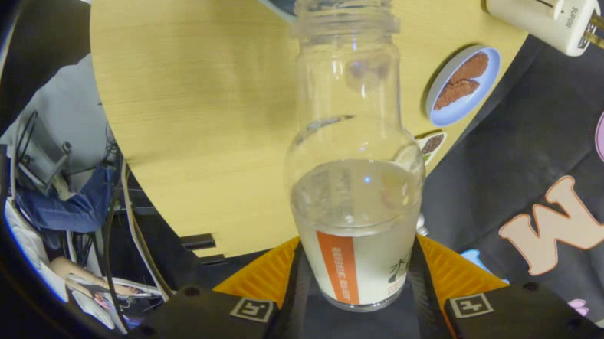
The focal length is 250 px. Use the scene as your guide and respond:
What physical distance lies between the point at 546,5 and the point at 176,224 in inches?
30.14

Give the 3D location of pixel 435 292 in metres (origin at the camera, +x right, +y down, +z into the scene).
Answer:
(0.048, 0.059, 0.078)

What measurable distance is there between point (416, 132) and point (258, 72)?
366mm

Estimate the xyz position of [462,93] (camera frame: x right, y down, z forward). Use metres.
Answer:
(0.308, -0.166, 0.394)

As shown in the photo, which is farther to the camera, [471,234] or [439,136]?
[471,234]

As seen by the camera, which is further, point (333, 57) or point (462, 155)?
point (462, 155)

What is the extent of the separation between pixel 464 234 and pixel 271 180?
76.9 cm

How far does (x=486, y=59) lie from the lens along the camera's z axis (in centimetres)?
32.5

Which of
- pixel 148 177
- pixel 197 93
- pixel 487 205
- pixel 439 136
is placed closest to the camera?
pixel 197 93

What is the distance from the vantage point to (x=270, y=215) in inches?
20.94

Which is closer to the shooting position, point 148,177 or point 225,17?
point 225,17

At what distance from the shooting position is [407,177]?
8.8cm

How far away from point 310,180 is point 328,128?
23 mm

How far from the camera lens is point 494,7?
21.2cm

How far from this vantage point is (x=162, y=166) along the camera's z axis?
1.065 ft

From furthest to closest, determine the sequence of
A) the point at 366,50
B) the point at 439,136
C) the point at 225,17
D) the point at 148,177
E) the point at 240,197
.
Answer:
the point at 439,136 > the point at 240,197 > the point at 148,177 > the point at 225,17 > the point at 366,50

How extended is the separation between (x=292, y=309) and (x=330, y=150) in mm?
73

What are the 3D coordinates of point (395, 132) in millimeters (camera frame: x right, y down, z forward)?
(34, -15, 86)

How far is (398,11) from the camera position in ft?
0.75

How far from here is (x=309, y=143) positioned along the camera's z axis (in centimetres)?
9.1

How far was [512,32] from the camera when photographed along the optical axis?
0.975ft

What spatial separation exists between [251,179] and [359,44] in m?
0.35

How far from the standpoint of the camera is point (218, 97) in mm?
260
